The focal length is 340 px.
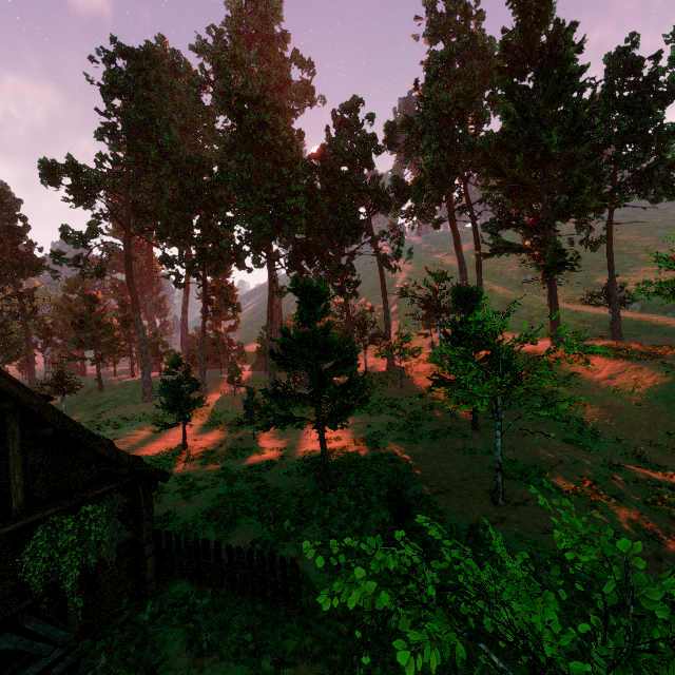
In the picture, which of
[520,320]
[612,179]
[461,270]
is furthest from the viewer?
[520,320]

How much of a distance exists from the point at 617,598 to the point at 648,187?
3852 cm

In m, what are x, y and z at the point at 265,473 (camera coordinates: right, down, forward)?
(-3.57, 6.69, 16.67)

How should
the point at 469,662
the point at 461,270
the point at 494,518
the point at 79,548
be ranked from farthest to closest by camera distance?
1. the point at 461,270
2. the point at 494,518
3. the point at 79,548
4. the point at 469,662

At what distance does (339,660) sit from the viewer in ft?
22.8

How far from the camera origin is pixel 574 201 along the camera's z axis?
26750 millimetres

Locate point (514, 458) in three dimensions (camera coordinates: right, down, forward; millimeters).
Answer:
(8768, 5993, 16750)

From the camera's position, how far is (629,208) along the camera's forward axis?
79.2 meters

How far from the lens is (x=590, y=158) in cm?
2784

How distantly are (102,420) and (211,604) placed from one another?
27722mm

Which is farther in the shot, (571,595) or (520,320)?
(520,320)

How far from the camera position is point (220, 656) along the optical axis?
25.3 feet

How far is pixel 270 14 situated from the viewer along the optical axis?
1853 inches

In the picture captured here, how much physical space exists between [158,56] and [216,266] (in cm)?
2397

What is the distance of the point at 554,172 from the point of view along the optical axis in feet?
101

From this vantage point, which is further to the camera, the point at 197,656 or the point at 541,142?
the point at 541,142

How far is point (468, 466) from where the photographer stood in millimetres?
16172

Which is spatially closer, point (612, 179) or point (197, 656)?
point (197, 656)

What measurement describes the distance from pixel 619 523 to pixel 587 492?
1685mm

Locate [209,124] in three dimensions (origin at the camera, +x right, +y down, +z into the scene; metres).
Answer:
(-18.21, -30.21, 47.97)

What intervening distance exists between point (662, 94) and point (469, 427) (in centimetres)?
3026

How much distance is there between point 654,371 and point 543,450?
32.8 feet

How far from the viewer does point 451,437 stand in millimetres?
19609
